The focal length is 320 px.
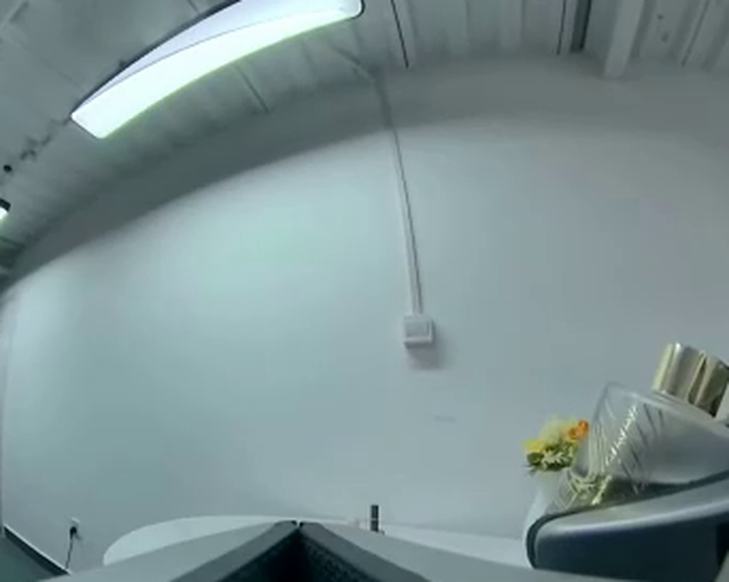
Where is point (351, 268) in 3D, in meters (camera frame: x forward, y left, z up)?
(1.133, 0.043, 0.078)

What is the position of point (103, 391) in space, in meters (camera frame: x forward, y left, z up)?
(1.178, 1.258, -0.440)

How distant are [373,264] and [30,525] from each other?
99.77 inches

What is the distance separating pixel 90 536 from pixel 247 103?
7.735 ft

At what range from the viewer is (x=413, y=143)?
129.4 centimetres

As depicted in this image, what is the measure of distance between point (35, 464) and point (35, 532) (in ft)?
1.506

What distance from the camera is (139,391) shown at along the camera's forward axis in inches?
44.48

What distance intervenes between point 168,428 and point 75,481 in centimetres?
78.8

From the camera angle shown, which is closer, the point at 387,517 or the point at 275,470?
the point at 387,517

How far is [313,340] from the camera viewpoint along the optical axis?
3.475 feet

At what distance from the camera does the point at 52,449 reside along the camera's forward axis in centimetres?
112.4

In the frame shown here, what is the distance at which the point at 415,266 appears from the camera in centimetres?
108.7

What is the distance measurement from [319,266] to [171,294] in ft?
2.323

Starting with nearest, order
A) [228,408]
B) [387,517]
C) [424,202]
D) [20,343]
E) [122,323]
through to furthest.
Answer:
[387,517]
[228,408]
[424,202]
[122,323]
[20,343]

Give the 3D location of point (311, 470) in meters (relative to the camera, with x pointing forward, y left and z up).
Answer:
(0.890, 0.154, -0.560)

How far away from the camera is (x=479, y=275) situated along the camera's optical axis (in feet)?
3.405

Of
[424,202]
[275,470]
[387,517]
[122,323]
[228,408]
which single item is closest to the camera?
[387,517]

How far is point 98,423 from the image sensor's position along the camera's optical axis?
3.666 ft

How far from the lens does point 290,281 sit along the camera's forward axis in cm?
116.4

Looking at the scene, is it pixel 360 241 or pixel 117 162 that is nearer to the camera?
pixel 360 241

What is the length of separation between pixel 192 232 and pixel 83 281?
88.3 cm

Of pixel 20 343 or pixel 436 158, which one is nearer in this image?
pixel 436 158

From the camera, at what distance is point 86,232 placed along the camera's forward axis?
5.493ft
